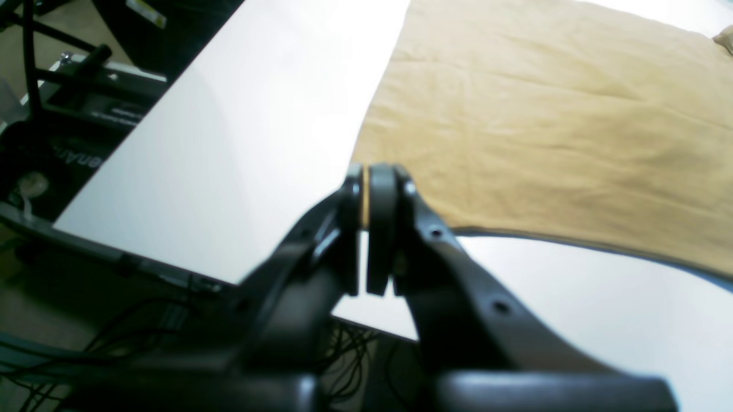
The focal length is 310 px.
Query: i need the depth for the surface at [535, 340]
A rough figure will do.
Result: 6 centimeters, roughly.
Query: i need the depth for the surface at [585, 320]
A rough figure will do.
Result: 20 centimeters, roughly.
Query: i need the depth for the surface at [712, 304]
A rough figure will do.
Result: 20 centimeters, roughly.
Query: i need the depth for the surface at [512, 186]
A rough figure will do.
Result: 25 centimeters, roughly.
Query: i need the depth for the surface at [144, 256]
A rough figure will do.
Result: 22 centimeters, roughly.
